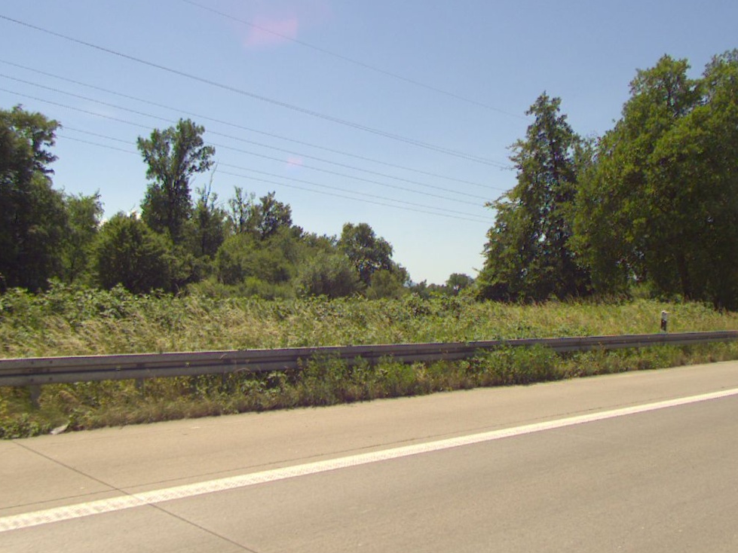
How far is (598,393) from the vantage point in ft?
39.3

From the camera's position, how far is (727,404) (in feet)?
35.6

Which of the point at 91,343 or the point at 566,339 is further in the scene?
the point at 566,339

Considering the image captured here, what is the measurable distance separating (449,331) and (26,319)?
7633 millimetres

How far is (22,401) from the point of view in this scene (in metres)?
8.17

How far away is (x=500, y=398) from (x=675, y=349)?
31.8 ft

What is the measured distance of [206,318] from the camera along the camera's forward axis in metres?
13.5

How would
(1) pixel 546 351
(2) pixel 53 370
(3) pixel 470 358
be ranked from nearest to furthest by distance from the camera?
(2) pixel 53 370
(3) pixel 470 358
(1) pixel 546 351

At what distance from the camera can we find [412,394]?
37.6 ft

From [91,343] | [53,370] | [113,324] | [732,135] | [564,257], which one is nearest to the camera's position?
[53,370]

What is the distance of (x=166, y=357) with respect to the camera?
9670 mm

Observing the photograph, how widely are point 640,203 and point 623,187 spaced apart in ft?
5.46

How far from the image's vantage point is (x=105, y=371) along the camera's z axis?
9001mm

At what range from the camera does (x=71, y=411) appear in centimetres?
833

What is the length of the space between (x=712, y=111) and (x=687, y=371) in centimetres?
2188

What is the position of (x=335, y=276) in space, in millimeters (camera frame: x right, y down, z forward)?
(-3687, -14, 78708)

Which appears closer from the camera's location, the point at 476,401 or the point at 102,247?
the point at 476,401

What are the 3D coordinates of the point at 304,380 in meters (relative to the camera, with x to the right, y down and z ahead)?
(-0.92, 1.40, 10.44)

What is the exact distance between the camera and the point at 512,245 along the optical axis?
4974 centimetres

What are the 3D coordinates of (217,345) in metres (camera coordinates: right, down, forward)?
(-2.22, 0.97, 10.74)

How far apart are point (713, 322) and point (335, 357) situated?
16.5 metres

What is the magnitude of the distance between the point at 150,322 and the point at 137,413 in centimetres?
382

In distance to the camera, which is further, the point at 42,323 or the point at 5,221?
the point at 5,221
